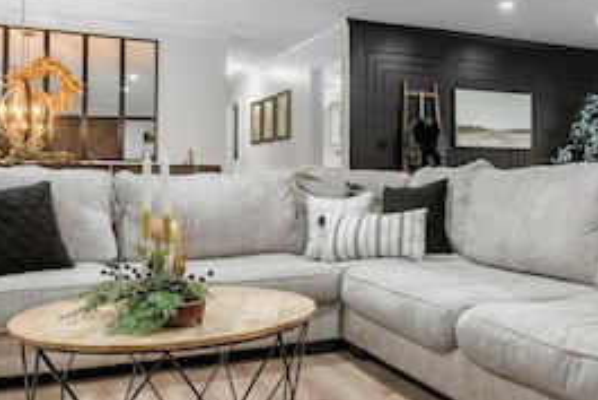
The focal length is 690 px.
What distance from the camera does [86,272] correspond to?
10.4 feet

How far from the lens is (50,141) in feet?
24.7

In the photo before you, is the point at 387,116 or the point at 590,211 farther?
the point at 387,116

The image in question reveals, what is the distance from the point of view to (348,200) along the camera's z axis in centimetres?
378

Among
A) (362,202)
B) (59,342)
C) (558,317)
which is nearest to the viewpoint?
(59,342)

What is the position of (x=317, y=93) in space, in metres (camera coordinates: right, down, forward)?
(0.23, -1.18, 7.56)

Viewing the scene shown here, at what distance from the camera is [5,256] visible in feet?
10.2

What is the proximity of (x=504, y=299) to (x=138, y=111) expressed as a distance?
5.77 meters

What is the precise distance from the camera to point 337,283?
3.38 meters

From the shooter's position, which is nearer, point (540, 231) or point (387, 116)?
point (540, 231)

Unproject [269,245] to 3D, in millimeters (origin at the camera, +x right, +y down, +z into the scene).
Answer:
(-142, 242, 3876)

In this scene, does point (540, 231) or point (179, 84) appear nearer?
point (540, 231)

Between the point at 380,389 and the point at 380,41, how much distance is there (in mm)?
4466

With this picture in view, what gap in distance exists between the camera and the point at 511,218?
3.13 meters

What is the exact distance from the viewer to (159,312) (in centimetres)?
183

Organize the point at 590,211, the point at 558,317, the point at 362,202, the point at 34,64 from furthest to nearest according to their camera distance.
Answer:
the point at 34,64 > the point at 362,202 > the point at 590,211 > the point at 558,317

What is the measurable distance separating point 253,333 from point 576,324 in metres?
0.94

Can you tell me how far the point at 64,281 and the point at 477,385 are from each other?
1.74 meters

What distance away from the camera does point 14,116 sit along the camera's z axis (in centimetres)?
621

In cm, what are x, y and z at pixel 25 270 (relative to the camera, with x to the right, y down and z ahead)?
(-114, 29, 314)

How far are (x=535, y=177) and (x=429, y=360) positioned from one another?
3.58 ft

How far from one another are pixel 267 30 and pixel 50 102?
7.26ft

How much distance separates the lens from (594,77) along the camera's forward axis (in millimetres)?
7611
